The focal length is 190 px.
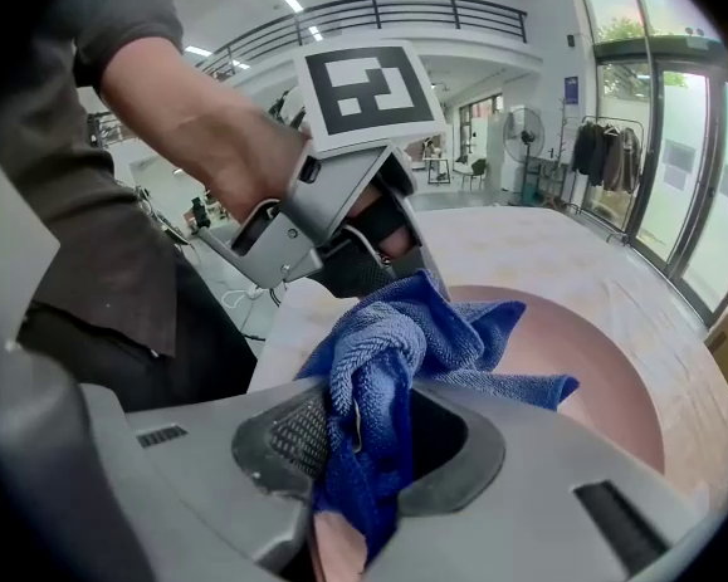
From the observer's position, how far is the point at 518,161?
230.0 centimetres

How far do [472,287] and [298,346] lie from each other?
191 mm

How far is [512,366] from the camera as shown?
123 mm

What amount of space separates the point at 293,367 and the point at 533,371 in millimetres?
201

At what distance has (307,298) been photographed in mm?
229

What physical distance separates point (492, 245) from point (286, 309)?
0.995ft

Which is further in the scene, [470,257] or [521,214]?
[521,214]

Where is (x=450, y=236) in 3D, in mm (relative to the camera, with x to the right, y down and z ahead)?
(141, -88, 285)

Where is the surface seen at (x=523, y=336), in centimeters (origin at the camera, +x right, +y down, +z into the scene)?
(13.8, 4.1, 13.3)

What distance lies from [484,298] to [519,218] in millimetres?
278

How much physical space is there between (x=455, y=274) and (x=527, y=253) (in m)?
0.133

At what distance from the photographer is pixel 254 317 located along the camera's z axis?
148.4 centimetres

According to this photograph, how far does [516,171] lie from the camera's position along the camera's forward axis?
2439mm

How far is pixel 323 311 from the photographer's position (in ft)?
0.682

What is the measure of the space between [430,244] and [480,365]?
0.198m

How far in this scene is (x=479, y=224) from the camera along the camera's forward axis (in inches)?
11.94

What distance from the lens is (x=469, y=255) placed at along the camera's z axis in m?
0.241

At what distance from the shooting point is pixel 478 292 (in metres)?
0.185

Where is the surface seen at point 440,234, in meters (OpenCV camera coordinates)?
(0.128, -0.095, 0.296)
